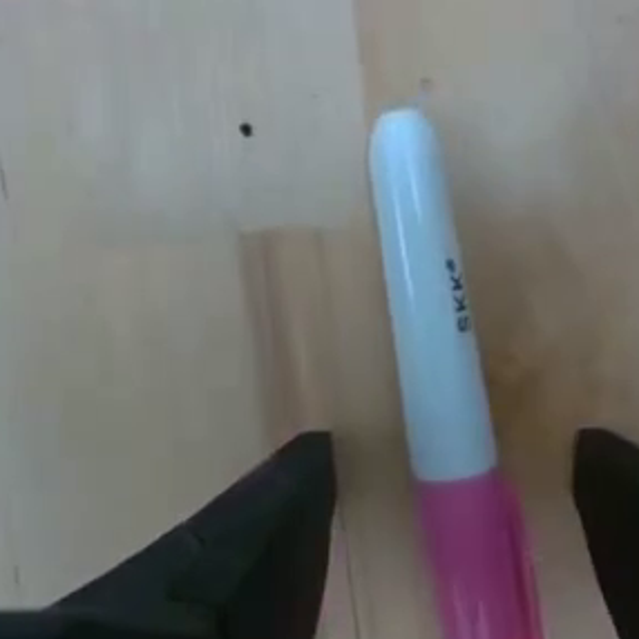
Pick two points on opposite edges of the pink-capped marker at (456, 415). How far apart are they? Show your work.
Actual size ≈ 1.0 cm
Endpoints: (406, 425), (488, 410)
Size in the image = √((488 - 406)² + (425 - 410)²) = 83 px
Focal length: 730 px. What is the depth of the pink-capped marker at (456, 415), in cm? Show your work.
Depth = focal length · actual size / size in the image = 730 · 1.0 / 83 = 8.8 cm
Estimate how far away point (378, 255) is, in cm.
9.5
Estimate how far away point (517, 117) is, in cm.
9.4
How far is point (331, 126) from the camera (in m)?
0.095
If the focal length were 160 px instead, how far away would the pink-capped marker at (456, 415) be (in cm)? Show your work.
Depth = focal length · actual size / size in the image = 160 · 1.0 / 83 = 1.9 cm
